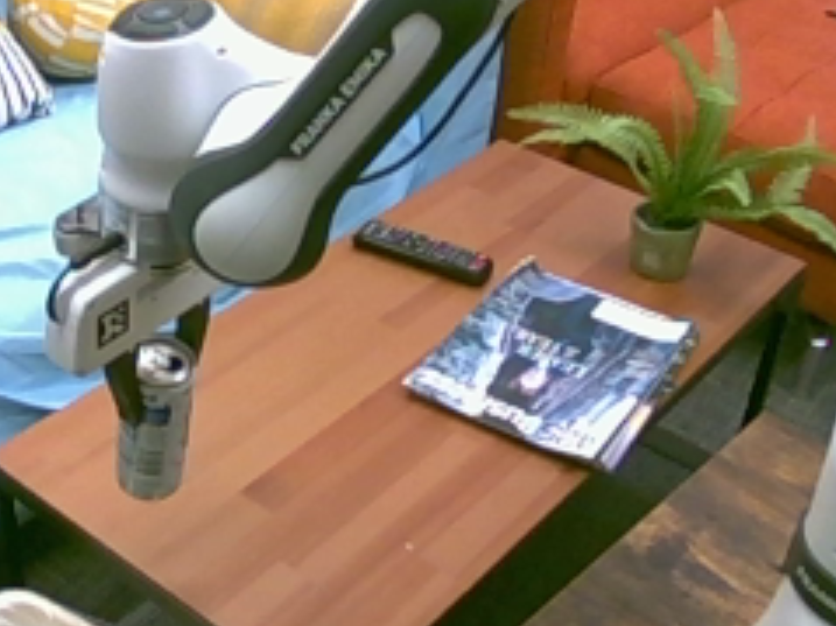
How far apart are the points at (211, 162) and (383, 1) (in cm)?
14.7
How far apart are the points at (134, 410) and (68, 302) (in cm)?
15.4
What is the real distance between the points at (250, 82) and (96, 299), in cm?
18.6
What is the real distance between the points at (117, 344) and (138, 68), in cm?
21.9
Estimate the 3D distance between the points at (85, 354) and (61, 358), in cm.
2.0
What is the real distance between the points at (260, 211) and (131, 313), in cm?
20.9
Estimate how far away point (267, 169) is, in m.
0.821
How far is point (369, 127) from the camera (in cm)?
80.0
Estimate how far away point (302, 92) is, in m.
0.800
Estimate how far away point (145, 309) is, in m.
1.018
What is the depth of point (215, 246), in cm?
84.8
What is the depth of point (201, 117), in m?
0.915
